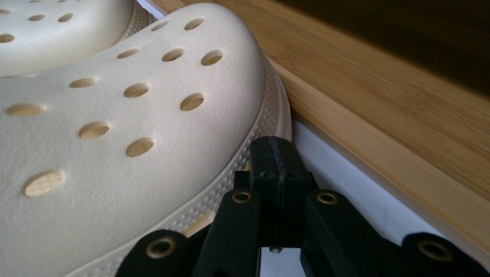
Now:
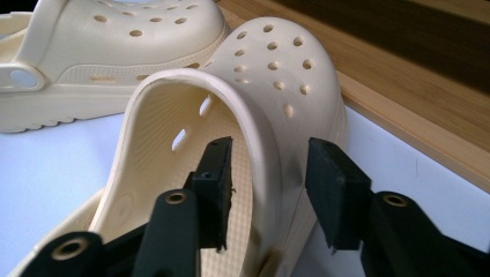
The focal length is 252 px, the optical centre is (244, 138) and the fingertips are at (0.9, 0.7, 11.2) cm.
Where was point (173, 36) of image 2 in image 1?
[53, 39]
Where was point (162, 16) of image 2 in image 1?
[46, 12]
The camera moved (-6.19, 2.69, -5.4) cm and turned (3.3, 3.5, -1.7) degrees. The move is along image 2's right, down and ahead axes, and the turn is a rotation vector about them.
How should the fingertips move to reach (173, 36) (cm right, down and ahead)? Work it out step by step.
Same point in image 1: (53, 39)
Lens distortion: small
Corrected for the turn = (53, 39) rotated by (-3.3, -3.5, 1.7) degrees = (35, 45)
Parallax in x = 35 - 173 = -138 px
Pixels from centre = 35 - 244 = -209 px
Depth = (focal length · move right - pixels from centre · move ahead) / parallax = (252 · (-6.19) - (-209) · (-5.4)) / (-138) = (-1559.88 - 1128.6) / (-138) = -2688.48 / (-138) = 19.5 cm
Right of the camera = (x - centre x) · depth / focal length = (173 - 244) · 19.5 / 252 = -5.5 cm
Down from the camera = (y - centre y) · depth / focal length = (36 - 138) · 19.5 / 252 = -7.9 cm
Offset = (right, down, depth) - fingertips = (-5.5, -7.9, 19.5) - (0.9, 0.7, 11.2) = (-6.4, -8.6, 8.3) cm
Would the fingertips close on that exact spot? no
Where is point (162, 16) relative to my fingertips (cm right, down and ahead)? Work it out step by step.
Same point in image 1: (46, 12)
Lens distortion: small
Corrected for the turn = (46, 12) rotated by (-3.3, -3.5, 1.7) degrees = (30, 18)
Parallax in x = 30 - 162 = -132 px
Pixels from centre = 30 - 244 = -214 px
Depth = (focal length · move right - pixels from centre · move ahead) / parallax = (252 · (-6.19) - (-214) · (-5.4)) / (-132) = (-1559.88 - 1155.6) / (-132) = -2715.48 / (-132) = 20.6 cm
Right of the camera = (x - centre x) · depth / focal length = (162 - 244) · 20.6 / 252 = -6.7 cm
Down from the camera = (y - centre y) · depth / focal length = (16 - 138) · 20.6 / 252 = -10.0 cm
Offset = (right, down, depth) - fingertips = (-6.7, -10.0, 20.6) - (0.9, 0.7, 11.2) = (-7.6, -10.7, 9.4) cm
Would the fingertips close on that exact spot? no
